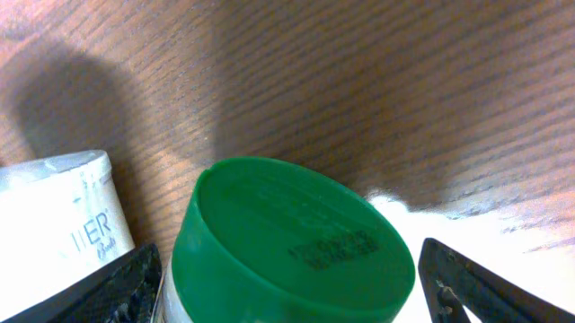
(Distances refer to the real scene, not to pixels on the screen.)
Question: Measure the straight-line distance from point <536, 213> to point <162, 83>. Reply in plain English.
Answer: roughly 15.1 centimetres

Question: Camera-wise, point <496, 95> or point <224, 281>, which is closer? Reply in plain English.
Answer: Point <224, 281>.

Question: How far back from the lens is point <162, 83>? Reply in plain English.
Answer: About 12.4 centimetres from the camera.

